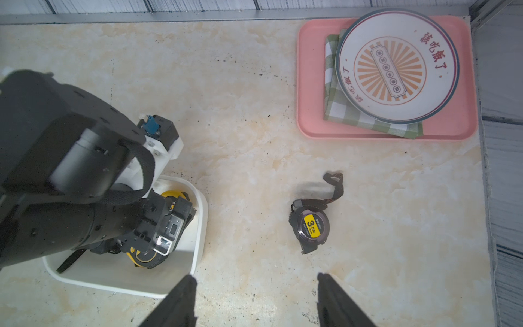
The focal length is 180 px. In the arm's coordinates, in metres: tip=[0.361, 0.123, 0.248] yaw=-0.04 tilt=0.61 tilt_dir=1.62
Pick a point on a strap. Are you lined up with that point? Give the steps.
Strap: at (146, 159)
Where the gripper would land if lowered vertically: (267, 224)
Gap right in the image ≈ -0.092 m
Gap up in the image ≈ 0.066 m
Image right, in the arm's axes = (cos(yaw), sin(yaw)) = (cos(-0.04), sin(-0.04)) = (0.999, -0.040)
Image up, in the arm's axes = (-sin(yaw), cos(yaw)) = (0.040, 0.999)
Move = gap right · image right + gap up · image up = -0.092 · (0.999, -0.040) + 0.066 · (0.040, 0.999) = (-0.089, 0.070) m
Goal = tip + move = (0.361, 0.123) + (-0.089, 0.070) = (0.272, 0.193) m
Length of the move = √((-0.089)² + 0.070²) = 0.113 m
Lined up (within 0.02 m)? 0.113 ≥ 0.02, so no
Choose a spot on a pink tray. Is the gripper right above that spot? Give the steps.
Pink tray: at (453, 125)
Where the gripper would land if lowered vertically: (267, 224)
Gap right in the image ≈ 0.320 m
Gap up in the image ≈ 0.160 m
Image right, in the arm's axes = (cos(yaw), sin(yaw)) = (cos(-0.04), sin(-0.04)) = (0.999, -0.040)
Image up, in the arm's axes = (-sin(yaw), cos(yaw)) = (0.040, 0.999)
Move = gap right · image right + gap up · image up = 0.320 · (0.999, -0.040) + 0.160 · (0.040, 0.999) = (0.326, 0.147) m
Goal = tip + move = (0.361, 0.123) + (0.326, 0.147) = (0.687, 0.270) m
Length of the move = √(0.326² + 0.147²) = 0.358 m
Lined up (within 0.02 m)? 0.358 ≥ 0.02, so no
